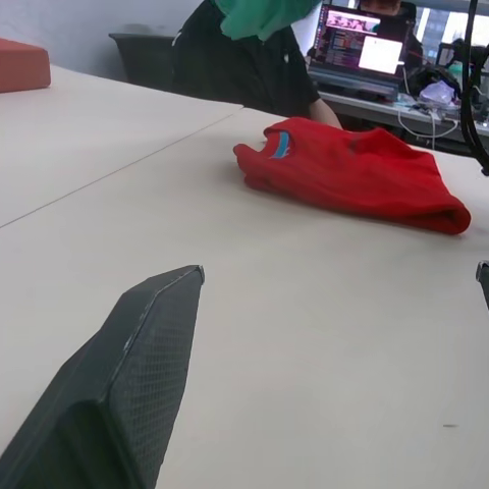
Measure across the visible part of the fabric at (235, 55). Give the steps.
Physical size ≈ 30.2 cm
Edges: (175, 42), (305, 71)
Size in pixels = √((305 - 175)² + (71 - 42)²) = 133 px
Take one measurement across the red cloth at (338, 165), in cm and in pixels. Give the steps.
Physical size ≈ 21.2 cm
Edges: (238, 145), (445, 188)
Size in pixels = √((445 - 238)² + (188 - 145)²) = 211 px
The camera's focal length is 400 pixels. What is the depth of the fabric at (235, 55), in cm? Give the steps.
Depth = focal length · physical size / size in pixels = 400 · 30.2 / 133 = 90.8 cm
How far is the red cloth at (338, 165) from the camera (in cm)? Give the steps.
Depth = focal length · physical size / size in pixels = 400 · 21.2 / 211 = 40.2 cm
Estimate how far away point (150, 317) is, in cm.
6.9
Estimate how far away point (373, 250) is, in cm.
30.1
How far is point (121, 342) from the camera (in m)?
0.063
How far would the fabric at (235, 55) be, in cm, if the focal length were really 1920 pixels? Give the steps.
Depth = focal length · physical size / size in pixels = 1920 · 30.2 / 133 = 436.0 cm
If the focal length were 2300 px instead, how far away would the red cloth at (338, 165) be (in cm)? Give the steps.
Depth = focal length · physical size / size in pixels = 2300 · 21.2 / 211 = 231.1 cm
